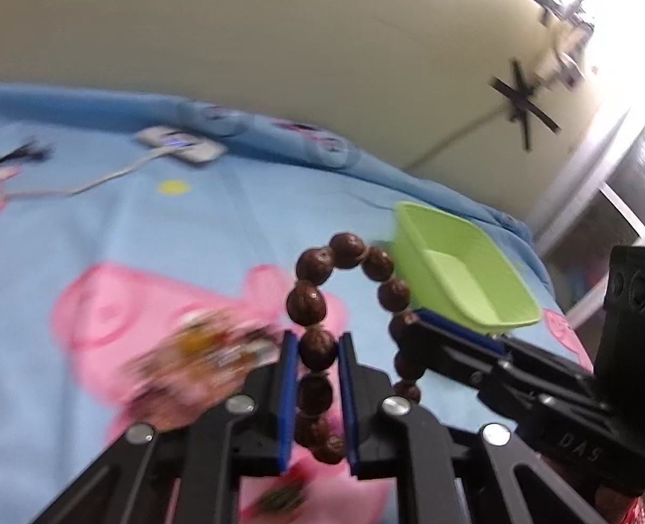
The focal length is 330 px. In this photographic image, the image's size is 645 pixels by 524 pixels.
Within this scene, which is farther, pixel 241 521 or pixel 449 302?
pixel 449 302

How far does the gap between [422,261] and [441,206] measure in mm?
254

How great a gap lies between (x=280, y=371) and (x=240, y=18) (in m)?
0.366

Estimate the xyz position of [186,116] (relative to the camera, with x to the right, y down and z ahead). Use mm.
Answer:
(-157, -170, 331)

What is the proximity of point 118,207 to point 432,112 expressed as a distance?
429mm

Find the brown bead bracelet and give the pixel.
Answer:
[346, 297]

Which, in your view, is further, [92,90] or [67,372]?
[92,90]

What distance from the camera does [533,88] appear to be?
421 millimetres

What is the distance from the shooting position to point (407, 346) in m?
0.137

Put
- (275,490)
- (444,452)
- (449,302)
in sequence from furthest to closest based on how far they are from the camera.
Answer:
(449,302)
(275,490)
(444,452)

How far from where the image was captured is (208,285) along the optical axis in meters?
0.231

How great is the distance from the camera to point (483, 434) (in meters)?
0.065

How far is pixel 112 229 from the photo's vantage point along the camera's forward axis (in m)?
0.221

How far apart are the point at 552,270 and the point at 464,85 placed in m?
0.515

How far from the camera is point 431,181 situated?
19.66 inches

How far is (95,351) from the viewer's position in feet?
0.513

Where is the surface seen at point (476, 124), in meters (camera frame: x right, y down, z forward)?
(0.255, -0.228, 0.465)

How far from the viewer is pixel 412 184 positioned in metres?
0.470
